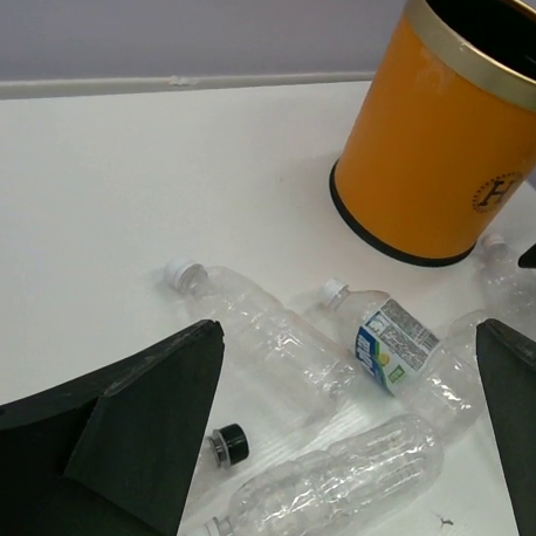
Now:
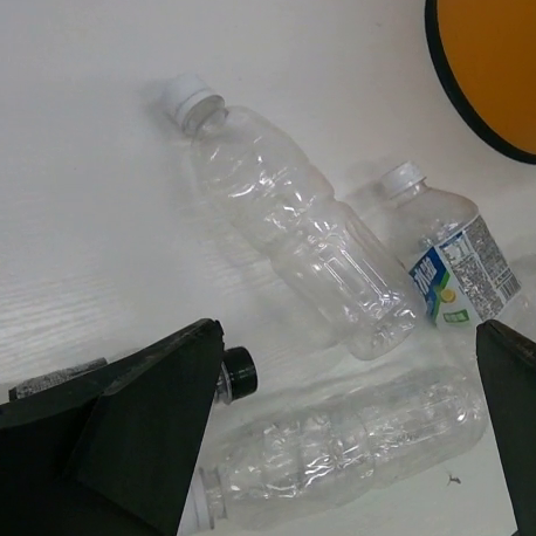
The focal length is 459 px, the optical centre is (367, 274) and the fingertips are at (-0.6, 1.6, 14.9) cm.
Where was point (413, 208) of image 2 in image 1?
[345, 310]
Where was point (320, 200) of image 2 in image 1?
[271, 310]
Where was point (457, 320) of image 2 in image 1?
[397, 376]
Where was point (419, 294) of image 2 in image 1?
[366, 367]
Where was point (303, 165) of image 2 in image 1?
[257, 291]
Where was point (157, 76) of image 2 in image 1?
[159, 266]
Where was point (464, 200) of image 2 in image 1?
[376, 292]
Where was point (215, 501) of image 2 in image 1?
out of view
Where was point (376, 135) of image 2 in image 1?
[311, 271]
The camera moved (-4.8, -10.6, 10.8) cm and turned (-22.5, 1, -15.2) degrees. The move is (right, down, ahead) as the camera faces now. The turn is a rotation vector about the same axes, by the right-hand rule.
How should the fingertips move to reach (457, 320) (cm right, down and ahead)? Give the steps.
In image 1: (397, 376)
Lens distortion: small
Without the rotation = (397, 376) rotated by (22.5, -1, 15.2) degrees = (385, 199)
Shift in y = 199 - 320 = -121 px
Pixels from centre = 199 - 274 = -75 px
Depth = (focal length × move down - pixels from centre × move ahead) / shift = (459 × (-10.6) - (-75) × 10.8) / (-121) = (-4865.4 - (-810)) / (-121) = -4055.4 / (-121) = 33.5 cm
Right of the camera = (x - centre x) × depth / focal length = (457 - 367) × 33.5 / 459 = 6.6 cm
Down from the camera = (y - centre y) × depth / focal length = (320 - 274) × 33.5 / 459 = 3.4 cm
From the fingertips = (right, down, depth) - fingertips = (6.6, 3.4, 33.5) - (-0.6, 1.6, 14.9) = (7.2, 1.8, 18.6) cm
Between the fingers? no
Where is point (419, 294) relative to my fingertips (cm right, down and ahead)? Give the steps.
In image 1: (366, 367)
Lens distortion: small
Without the rotation = (366, 367) rotated by (22.5, -1, 15.2) degrees = (358, 182)
Shift in y = 182 - 294 = -112 px
Pixels from centre = 182 - 274 = -92 px
Depth = (focal length × move down - pixels from centre × move ahead) / shift = (459 × (-10.6) - (-92) × 10.8) / (-112) = (-4865.4 - (-993.6)) / (-112) = -3871.8 / (-112) = 34.6 cm
Right of the camera = (x - centre x) × depth / focal length = (419 - 367) × 34.6 / 459 = 3.9 cm
Down from the camera = (y - centre y) × depth / focal length = (294 - 274) × 34.6 / 459 = 1.5 cm
From the fingertips = (right, down, depth) - fingertips = (3.9, 1.5, 34.6) - (-0.6, 1.6, 14.9) = (4.5, -0.1, 19.7) cm
Between the fingers? no
